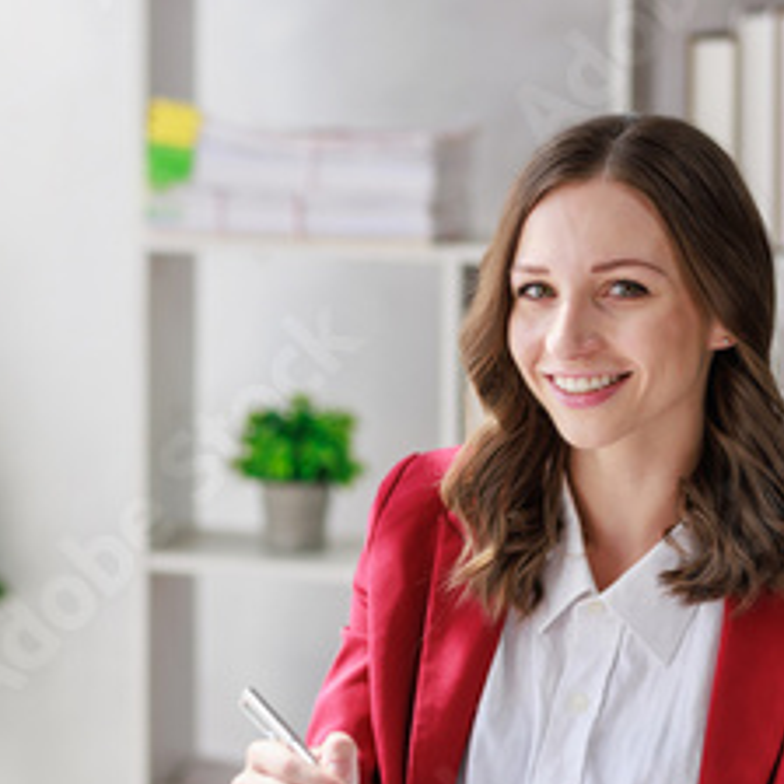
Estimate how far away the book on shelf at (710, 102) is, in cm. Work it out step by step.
Endpoints: (728, 32), (728, 153)
Physical size: about 16.1 cm
Size in the image = 153 - 32 = 121 px
Focal length: about 2180 px
Depth = focal length * physical size / size in the image = 2180 * 16.1 / 121 = 290.1 cm
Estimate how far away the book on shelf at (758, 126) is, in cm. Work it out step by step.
Endpoints: (769, 10), (772, 241)
Physical size: about 30.9 cm
Size in the image = sqrt((772 - 769)^2 + (241 - 10)^2) = 231 px
Depth = focal length * physical size / size in the image = 2180 * 30.9 / 231 = 291.6 cm
